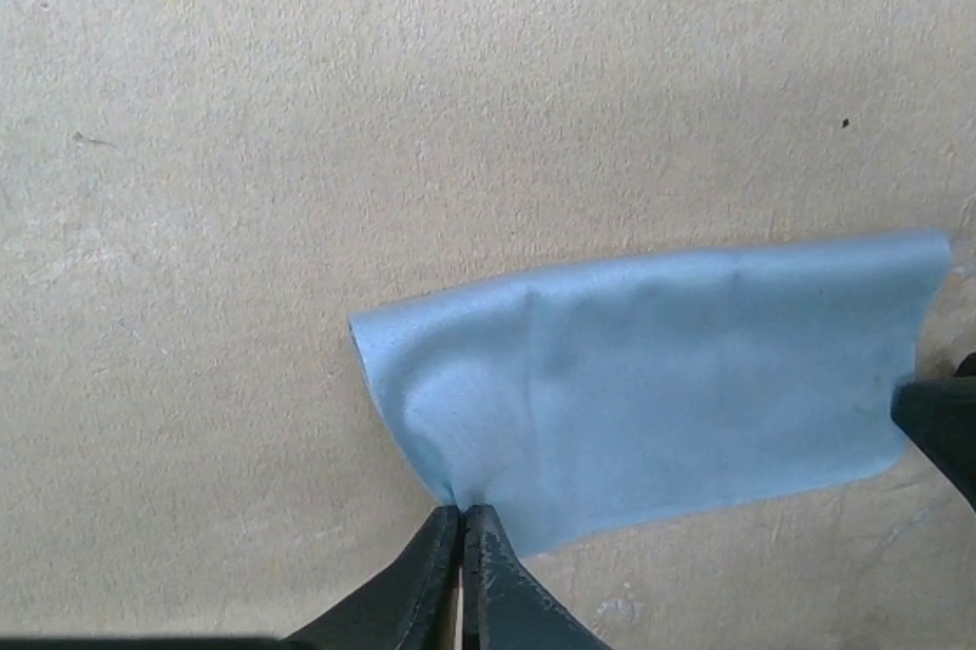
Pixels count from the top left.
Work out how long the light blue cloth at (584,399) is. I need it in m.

I'd say 0.133 m.

